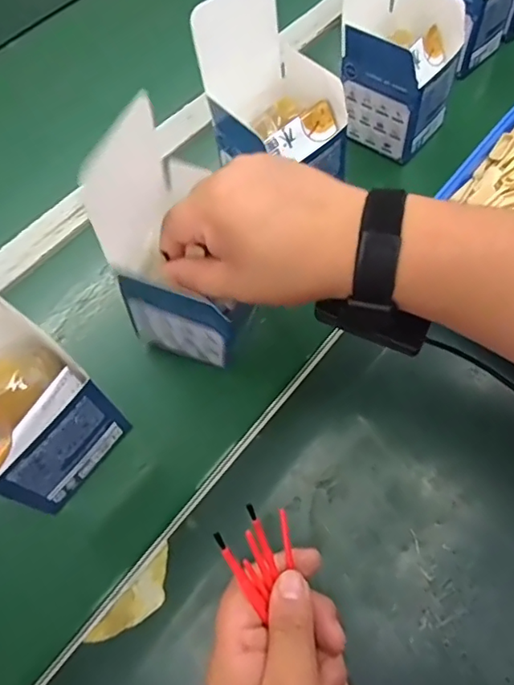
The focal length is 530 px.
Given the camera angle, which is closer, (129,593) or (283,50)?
(129,593)

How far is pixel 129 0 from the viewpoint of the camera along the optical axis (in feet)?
2.294

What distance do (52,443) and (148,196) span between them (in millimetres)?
166

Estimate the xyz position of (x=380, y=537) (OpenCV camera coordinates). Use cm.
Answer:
(8.4, 13.0, 36.8)

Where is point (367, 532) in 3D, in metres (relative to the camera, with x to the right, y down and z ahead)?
(0.076, 0.128, 0.371)

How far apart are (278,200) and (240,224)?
0.94 inches

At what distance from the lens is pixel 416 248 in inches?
10.41

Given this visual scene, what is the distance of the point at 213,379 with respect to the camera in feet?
1.707

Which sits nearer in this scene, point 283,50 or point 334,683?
point 334,683

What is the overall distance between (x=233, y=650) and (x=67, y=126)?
0.637 metres

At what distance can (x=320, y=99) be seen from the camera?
0.418 meters

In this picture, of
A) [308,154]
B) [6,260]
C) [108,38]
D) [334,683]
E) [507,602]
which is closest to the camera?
[334,683]

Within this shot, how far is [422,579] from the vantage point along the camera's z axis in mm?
356

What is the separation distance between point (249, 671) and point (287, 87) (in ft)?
1.323

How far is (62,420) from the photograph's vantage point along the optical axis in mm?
339

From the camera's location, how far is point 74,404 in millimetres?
343

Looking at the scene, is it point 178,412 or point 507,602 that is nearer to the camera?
point 507,602

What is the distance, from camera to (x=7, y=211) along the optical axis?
665mm

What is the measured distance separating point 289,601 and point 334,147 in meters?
0.330

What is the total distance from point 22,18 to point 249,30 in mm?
409

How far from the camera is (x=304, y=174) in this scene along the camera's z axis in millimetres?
294

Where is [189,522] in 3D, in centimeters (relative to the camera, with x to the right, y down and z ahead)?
(-4.5, 12.2, 38.0)

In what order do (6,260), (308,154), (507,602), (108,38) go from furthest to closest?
(108,38)
(6,260)
(308,154)
(507,602)
